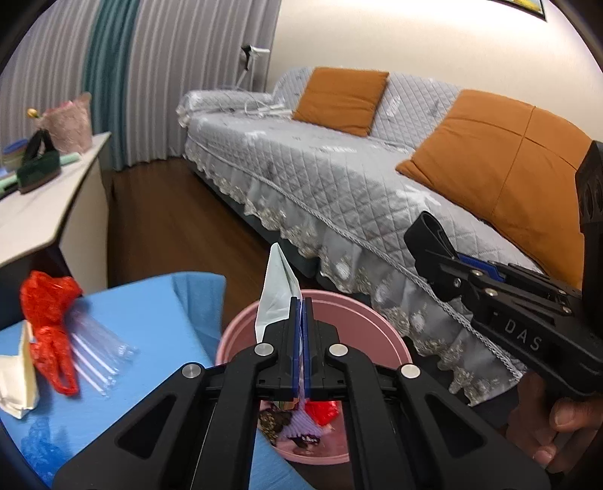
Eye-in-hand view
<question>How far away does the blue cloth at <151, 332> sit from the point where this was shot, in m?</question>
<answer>It's roughly 0.203 m from the lens.</answer>
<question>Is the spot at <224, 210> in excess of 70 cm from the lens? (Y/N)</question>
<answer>Y</answer>
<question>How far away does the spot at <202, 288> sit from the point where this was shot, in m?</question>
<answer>It's about 0.351 m away.</answer>
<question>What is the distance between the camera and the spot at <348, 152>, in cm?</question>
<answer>About 58.9 cm from the camera.</answer>
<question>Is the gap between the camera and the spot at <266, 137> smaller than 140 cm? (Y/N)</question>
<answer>Y</answer>
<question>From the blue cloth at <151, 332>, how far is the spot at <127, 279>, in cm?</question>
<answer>Looks like 59.3 cm.</answer>
